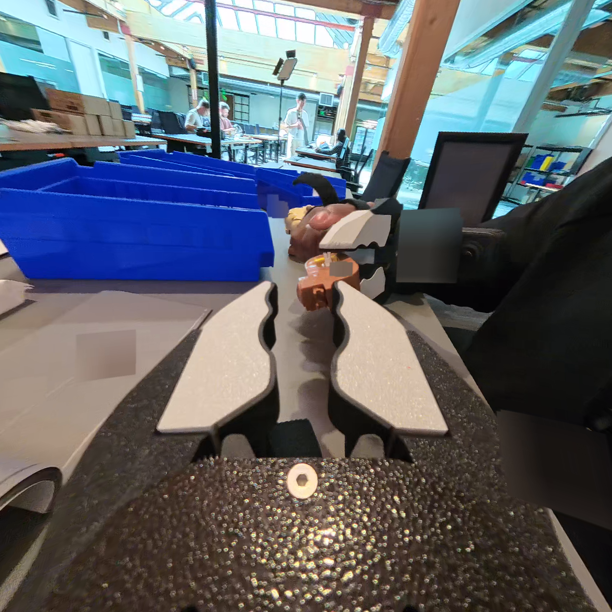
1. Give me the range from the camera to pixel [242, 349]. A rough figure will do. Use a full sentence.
Pixel [242, 349] lies at roughly 8 centimeters from the camera.
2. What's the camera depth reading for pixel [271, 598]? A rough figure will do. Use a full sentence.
From the viewpoint of this photo, pixel [271, 598] is 4 centimeters away.
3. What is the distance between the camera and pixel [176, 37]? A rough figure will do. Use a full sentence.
Pixel [176, 37] lies at roughly 479 centimeters from the camera.
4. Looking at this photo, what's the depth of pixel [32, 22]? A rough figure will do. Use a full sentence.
The estimated depth of pixel [32, 22] from the camera is 430 centimeters.
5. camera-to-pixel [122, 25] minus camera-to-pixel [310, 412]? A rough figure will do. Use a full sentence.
The additional distance from the camera to pixel [122, 25], beyond pixel [310, 412], is 454 centimeters.
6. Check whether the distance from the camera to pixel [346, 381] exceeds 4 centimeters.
Yep.
